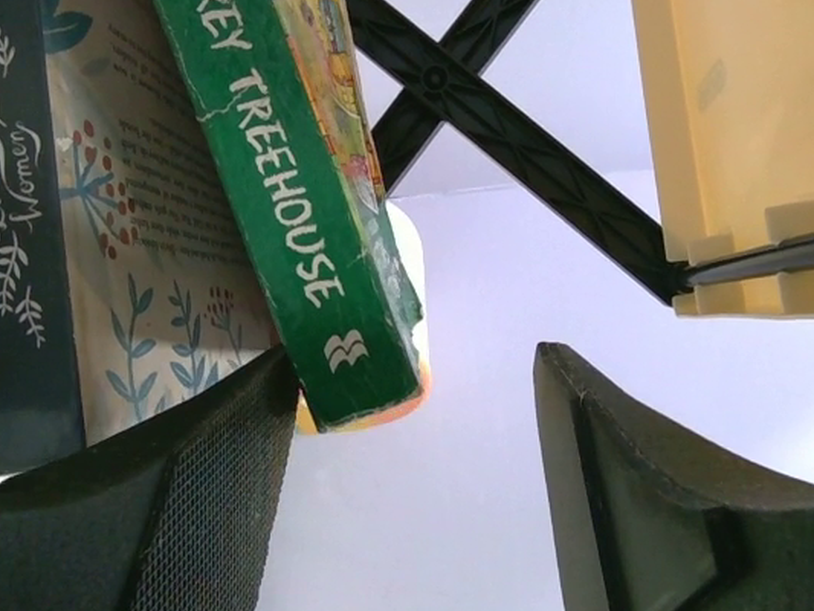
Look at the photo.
Lining my fingers up with the floral book at (115, 294) takes a sideways move of 6.4 cm to the left.
The remaining forward travel before the fingers are even with the floral book at (115, 294) is 0.6 cm.
